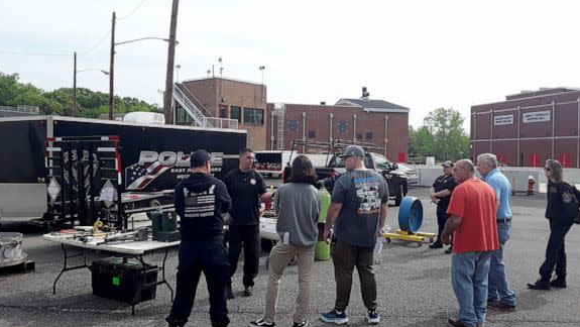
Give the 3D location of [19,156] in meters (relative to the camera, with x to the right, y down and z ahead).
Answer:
(-5.93, -0.14, 11.51)

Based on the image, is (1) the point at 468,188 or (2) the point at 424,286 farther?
(2) the point at 424,286

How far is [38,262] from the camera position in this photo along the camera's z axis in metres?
8.82

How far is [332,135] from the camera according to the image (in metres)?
58.8

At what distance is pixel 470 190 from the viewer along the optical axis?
5493mm

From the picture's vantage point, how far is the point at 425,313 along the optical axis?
6.21m

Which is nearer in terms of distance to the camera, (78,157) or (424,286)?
(424,286)

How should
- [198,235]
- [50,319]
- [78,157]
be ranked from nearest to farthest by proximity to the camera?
1. [198,235]
2. [50,319]
3. [78,157]

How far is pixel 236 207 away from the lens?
259 inches

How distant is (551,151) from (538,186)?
2810 centimetres

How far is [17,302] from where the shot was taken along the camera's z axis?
6.54 metres

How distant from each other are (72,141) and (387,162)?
473 inches

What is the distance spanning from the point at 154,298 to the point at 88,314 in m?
0.83

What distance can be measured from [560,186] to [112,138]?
24.2 feet

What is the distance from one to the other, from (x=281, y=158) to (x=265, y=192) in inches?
1140

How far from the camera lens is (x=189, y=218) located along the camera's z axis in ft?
16.4

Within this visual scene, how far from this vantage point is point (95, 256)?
9.40 metres

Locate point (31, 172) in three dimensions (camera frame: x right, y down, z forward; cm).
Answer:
(-565, 19, 1149)

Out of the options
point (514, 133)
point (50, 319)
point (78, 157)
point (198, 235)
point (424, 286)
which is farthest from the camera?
point (514, 133)

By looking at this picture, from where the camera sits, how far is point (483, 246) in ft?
17.9

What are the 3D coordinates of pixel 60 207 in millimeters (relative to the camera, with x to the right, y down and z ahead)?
(-4844, 924, 11061)

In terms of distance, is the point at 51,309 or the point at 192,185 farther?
the point at 51,309

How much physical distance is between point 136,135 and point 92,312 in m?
6.72
